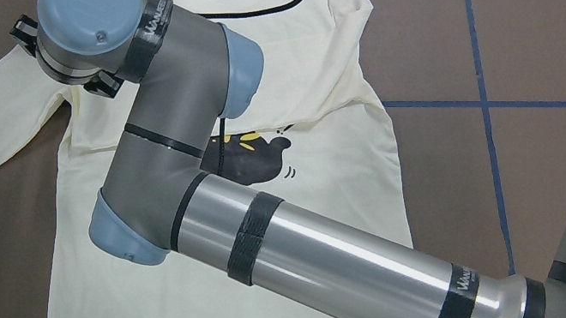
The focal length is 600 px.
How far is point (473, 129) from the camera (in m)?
0.891
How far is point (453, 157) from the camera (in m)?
0.875
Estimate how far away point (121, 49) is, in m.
0.488
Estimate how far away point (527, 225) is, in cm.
83.5
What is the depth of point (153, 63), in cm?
50.0
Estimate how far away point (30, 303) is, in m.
0.792
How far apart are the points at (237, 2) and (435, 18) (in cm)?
32.0
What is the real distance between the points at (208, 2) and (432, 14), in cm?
36.2
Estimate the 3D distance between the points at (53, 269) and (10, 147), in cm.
19.4
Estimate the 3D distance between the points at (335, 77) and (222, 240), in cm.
48.0
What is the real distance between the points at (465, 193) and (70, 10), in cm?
62.7
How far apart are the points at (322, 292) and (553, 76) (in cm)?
66.9
